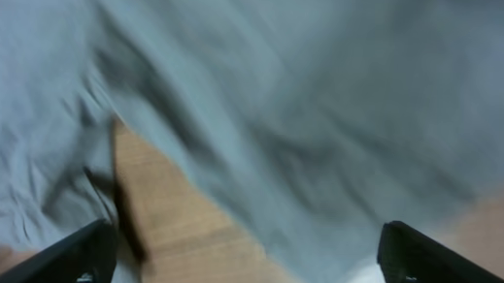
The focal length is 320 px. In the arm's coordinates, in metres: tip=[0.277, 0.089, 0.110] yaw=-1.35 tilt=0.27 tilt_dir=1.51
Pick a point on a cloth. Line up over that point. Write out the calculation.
Cloth: pixel (335, 75)
Going straight down, the gripper lands at: (296, 114)
Error right in the picture ≈ 0.021 m
Error up in the picture ≈ 0.027 m
Picture right, in the arm's axes = (cos(yaw), sin(yaw)) = (cos(-1.35), sin(-1.35)) = (0.219, -0.976)
Picture up, in the arm's axes = (-sin(yaw), cos(yaw)) = (0.976, 0.219)
Move = error right × picture right + error up × picture up = 0.021 × (0.219, -0.976) + 0.027 × (0.976, 0.219) = (0.031, -0.015) m
New position = tip + move = (0.277, 0.089) + (0.031, -0.015) = (0.308, 0.074) m
Distance to move = √(0.031² + (-0.015)²) = 0.034 m
Lined up before the move (within 0.02 m)? 0.034 ≥ 0.02, so no
